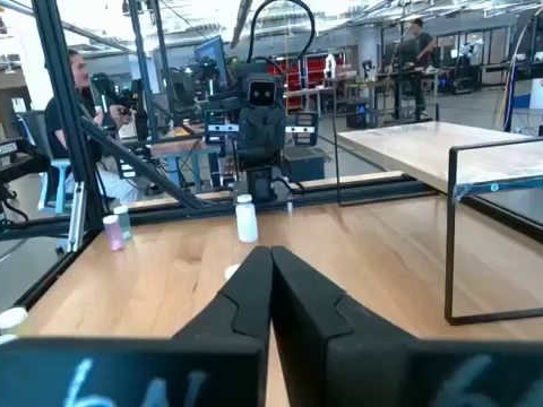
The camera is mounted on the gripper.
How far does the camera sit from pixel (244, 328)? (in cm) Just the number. 5.9
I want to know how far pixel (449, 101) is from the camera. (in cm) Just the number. 419.2
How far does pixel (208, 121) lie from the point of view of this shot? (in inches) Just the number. 23.2
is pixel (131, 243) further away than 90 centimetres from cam no
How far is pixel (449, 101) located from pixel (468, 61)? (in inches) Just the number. 19.9
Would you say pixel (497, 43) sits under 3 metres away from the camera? no
